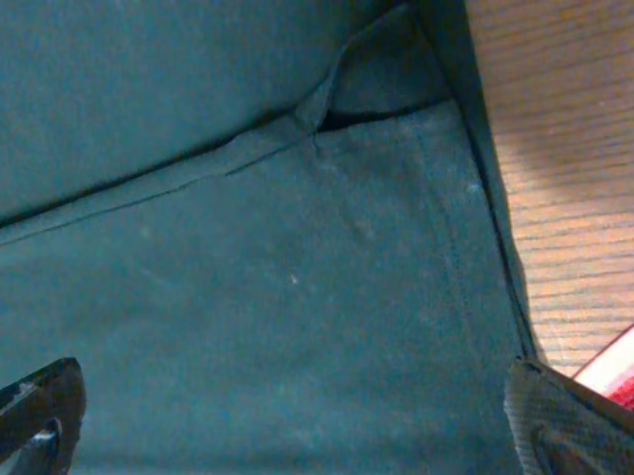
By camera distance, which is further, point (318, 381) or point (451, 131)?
point (318, 381)

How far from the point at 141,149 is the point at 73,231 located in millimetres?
60

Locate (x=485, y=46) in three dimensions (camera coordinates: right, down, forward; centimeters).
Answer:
(5.5, -6.2, 14.2)

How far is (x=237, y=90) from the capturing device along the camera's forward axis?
16.7 cm

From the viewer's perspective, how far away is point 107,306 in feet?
0.688

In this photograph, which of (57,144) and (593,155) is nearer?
(593,155)

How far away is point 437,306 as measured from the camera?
167 mm

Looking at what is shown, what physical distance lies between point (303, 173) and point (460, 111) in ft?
0.198

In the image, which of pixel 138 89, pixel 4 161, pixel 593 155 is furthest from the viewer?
pixel 4 161

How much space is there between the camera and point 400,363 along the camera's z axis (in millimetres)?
176

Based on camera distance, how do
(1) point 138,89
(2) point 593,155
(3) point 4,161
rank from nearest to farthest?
(2) point 593,155
(1) point 138,89
(3) point 4,161

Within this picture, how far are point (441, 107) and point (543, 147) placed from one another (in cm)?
3.5

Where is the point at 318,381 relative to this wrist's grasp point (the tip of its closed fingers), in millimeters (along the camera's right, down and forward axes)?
(6, 29, 93)

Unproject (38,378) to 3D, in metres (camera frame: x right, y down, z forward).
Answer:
(-0.053, 0.027, 0.078)

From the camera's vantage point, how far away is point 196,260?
190 mm

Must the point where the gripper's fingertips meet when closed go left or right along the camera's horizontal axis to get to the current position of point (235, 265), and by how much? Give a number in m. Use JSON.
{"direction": "left", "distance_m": 0.030}

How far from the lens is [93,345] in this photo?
0.218 meters

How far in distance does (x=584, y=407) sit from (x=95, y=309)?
21.0 centimetres

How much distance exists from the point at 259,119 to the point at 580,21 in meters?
0.110

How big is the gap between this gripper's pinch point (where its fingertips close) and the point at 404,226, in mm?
87

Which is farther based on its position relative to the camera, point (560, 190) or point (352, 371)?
point (352, 371)

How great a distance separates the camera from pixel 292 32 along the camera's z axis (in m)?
0.156

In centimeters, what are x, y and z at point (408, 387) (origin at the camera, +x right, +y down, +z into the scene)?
(3.7, 6.1, 17.7)

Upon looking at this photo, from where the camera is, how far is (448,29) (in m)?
0.144

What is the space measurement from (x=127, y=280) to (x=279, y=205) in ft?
0.291

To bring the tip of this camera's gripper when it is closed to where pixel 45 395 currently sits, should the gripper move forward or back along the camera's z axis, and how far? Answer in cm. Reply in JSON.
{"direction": "back", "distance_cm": 1.7}

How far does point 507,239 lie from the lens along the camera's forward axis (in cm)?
15.5
